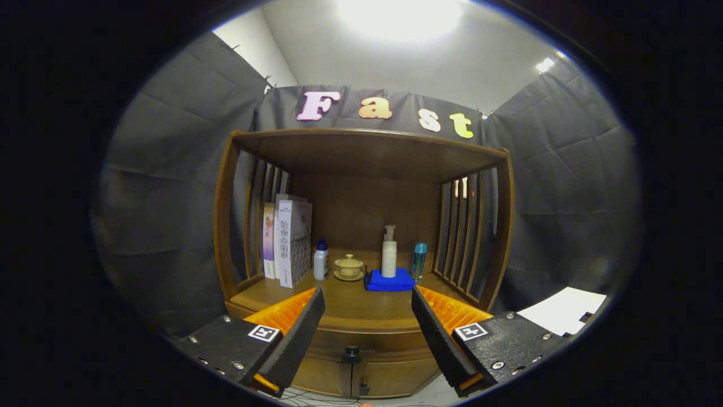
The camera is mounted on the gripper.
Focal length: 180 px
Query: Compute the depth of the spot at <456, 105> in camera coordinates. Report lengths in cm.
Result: 109.7
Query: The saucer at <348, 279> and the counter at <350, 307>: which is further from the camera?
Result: saucer
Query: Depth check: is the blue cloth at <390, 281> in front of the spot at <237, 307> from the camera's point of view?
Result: no
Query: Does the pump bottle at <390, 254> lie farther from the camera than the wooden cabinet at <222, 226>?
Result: yes
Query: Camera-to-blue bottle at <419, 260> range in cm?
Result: 50.7
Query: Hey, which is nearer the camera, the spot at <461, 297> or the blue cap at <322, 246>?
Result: spot at <461, 297>
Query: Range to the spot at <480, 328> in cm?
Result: 5.8
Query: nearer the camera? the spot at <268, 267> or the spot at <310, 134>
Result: spot at <310, 134>
